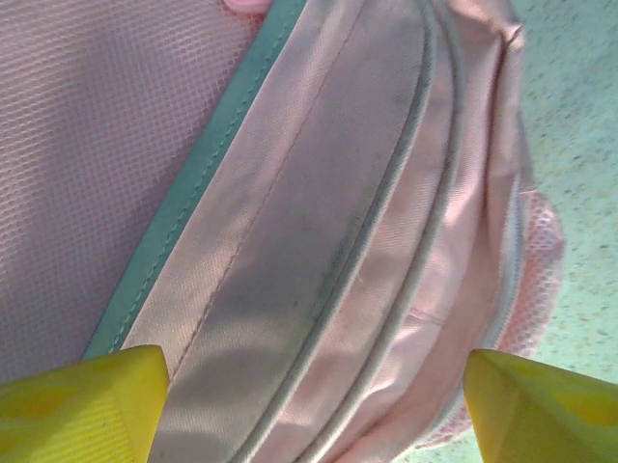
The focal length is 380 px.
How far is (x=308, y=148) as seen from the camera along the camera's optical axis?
118 millimetres

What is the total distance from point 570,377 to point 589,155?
20.8 cm

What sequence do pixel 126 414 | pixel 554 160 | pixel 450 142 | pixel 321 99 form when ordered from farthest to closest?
pixel 554 160 → pixel 450 142 → pixel 321 99 → pixel 126 414

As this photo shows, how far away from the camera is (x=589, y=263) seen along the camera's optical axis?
0.745ft

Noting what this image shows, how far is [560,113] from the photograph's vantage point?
22.7 centimetres

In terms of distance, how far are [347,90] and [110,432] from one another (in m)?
0.109

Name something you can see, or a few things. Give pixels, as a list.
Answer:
- bag (319, 240)

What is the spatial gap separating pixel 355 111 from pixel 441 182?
45 millimetres

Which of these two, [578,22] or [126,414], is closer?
[126,414]

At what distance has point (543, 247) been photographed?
16.6 centimetres

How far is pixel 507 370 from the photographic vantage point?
0.251ft

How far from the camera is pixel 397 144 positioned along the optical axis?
0.123 metres

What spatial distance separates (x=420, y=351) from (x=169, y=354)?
101 mm

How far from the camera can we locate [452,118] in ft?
0.466

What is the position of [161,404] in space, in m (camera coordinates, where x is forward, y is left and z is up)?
(0.093, 0.037, -0.043)

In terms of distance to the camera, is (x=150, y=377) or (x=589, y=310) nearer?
(x=150, y=377)

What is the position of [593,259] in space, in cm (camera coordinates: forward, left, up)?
(22.7, -17.4, -1.8)

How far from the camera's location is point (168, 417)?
109 mm
